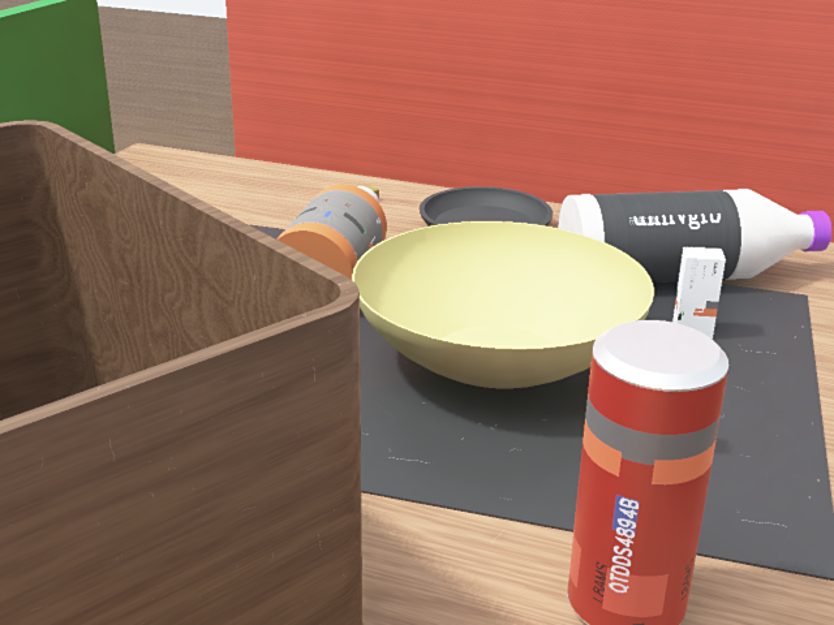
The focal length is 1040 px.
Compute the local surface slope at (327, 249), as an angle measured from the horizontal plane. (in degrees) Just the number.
90
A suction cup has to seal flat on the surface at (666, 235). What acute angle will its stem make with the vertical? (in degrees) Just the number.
64
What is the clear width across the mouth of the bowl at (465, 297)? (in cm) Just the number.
18
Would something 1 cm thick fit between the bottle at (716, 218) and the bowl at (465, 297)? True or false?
true
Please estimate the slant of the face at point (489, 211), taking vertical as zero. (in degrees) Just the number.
89
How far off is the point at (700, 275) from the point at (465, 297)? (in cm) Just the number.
16
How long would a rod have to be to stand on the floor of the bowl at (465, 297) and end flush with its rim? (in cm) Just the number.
6
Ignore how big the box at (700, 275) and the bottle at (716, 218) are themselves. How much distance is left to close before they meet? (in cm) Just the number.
4
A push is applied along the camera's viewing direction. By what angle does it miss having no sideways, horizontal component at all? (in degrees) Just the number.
63
